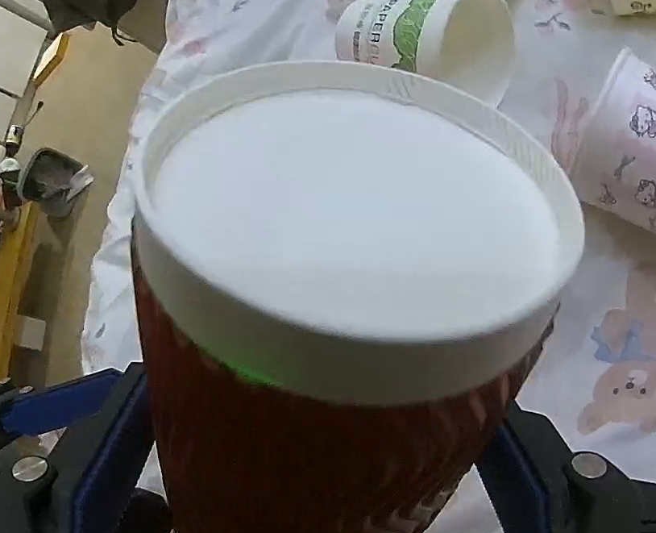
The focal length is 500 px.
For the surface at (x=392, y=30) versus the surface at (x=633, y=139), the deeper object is the surface at (x=392, y=30).
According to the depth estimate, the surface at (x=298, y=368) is 57 millimeters from the camera.
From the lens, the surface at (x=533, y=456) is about 79 millimeters away.
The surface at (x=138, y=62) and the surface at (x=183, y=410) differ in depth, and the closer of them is the surface at (x=183, y=410).
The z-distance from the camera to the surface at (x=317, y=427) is 63 millimeters.
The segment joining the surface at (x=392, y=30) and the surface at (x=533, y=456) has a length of 208 millimeters.
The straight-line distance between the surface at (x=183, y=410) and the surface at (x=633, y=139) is 166 millimeters.
